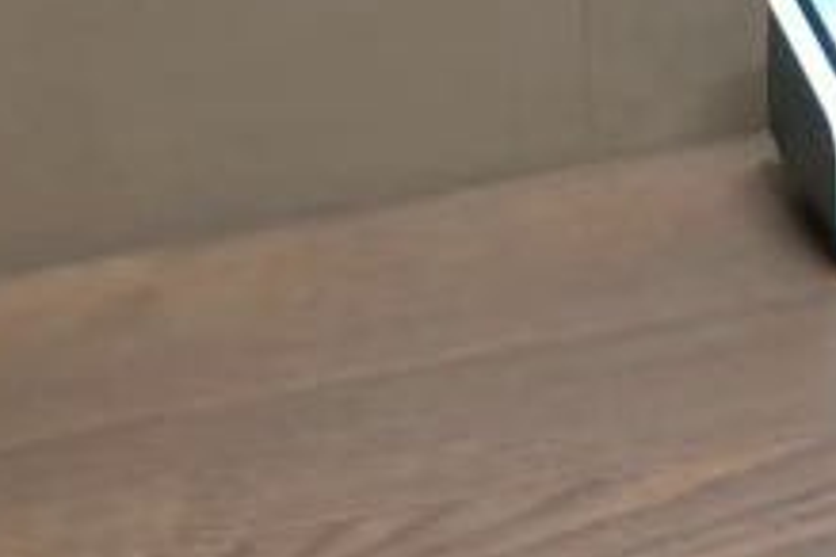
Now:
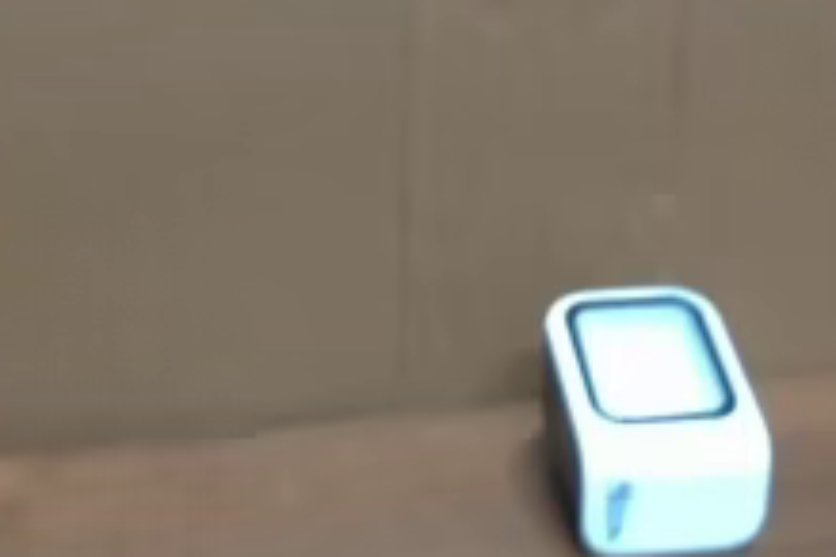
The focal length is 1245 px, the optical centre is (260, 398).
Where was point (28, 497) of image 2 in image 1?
[160, 285]
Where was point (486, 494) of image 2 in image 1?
[707, 224]
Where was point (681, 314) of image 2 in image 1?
out of view
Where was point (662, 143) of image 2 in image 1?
out of view
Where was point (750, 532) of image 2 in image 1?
out of view
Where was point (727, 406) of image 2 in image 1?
out of view
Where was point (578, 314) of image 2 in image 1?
out of view
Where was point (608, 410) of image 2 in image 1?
out of view
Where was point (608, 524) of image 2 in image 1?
out of view
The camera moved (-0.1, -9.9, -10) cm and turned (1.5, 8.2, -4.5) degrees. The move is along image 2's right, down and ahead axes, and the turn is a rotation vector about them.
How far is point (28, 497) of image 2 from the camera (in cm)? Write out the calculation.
Match in image 1: (160, 285)
Lens distortion: small
Corrected for the turn = (160, 285) rotated by (-1.5, -8.2, 4.5) degrees = (-14, 301)
Shift in y = 301 - 497 = -196 px
Pixels from centre = 301 - 398 = -97 px
Depth = (focal length · move down - pixels from centre · move ahead) / shift = (1245 · (-9.9) - (-97) · (-10)) / (-196) = (-12325.5 - 970) / (-196) = -13295.5 / (-196) = 67.8 cm
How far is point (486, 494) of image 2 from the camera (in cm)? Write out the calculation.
Match in image 1: (707, 224)
Lens distortion: small
Corrected for the turn = (707, 224) rotated by (-1.5, -8.2, 4.5) degrees = (524, 291)
Shift in y = 291 - 494 = -203 px
Pixels from centre = 291 - 398 = -107 px
Depth = (focal length · move down - pixels from centre · move ahead) / shift = (1245 · (-9.9) - (-107) · (-10)) / (-203) = (-12325.5 - 1070) / (-203) = -13395.5 / (-203) = 66.0 cm
